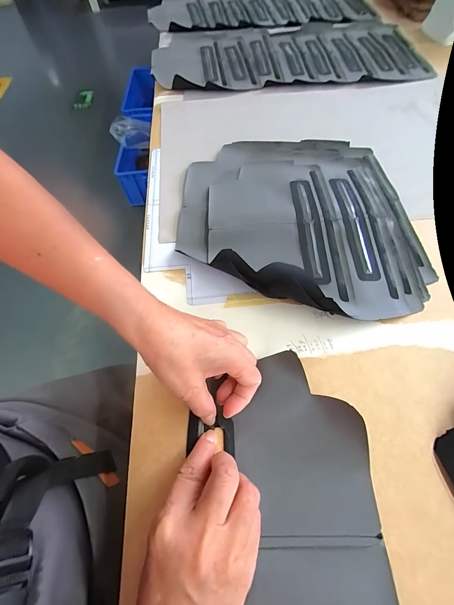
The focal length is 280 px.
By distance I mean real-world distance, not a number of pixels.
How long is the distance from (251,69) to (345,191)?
0.443 metres

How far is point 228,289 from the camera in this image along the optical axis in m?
0.355

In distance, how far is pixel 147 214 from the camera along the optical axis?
418 mm

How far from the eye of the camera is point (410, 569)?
218 mm

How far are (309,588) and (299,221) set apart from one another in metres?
0.365

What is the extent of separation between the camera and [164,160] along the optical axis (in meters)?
0.475

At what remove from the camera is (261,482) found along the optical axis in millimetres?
251

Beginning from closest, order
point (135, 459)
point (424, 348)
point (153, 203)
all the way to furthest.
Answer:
point (135, 459) → point (424, 348) → point (153, 203)

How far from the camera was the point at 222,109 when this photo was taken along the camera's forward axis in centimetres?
55.4

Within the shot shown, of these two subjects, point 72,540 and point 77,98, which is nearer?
point 72,540

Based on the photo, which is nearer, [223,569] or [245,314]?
[223,569]

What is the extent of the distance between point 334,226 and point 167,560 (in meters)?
0.370

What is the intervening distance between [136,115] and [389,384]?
1.752 metres

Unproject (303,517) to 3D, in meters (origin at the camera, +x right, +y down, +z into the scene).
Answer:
(0.064, 0.180, 0.236)

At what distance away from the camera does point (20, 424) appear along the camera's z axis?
31.3cm

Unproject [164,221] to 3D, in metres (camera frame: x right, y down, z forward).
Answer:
(-0.091, -0.118, 0.411)

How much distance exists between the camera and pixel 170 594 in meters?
0.174

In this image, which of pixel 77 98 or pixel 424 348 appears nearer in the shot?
pixel 424 348

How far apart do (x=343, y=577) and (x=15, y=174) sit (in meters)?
0.386

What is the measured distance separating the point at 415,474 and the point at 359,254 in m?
0.236

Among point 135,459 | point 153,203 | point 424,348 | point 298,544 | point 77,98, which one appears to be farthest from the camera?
point 77,98

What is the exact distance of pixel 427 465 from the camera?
0.833ft

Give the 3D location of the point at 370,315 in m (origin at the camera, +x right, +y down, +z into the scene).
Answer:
(0.164, 0.015, 0.321)
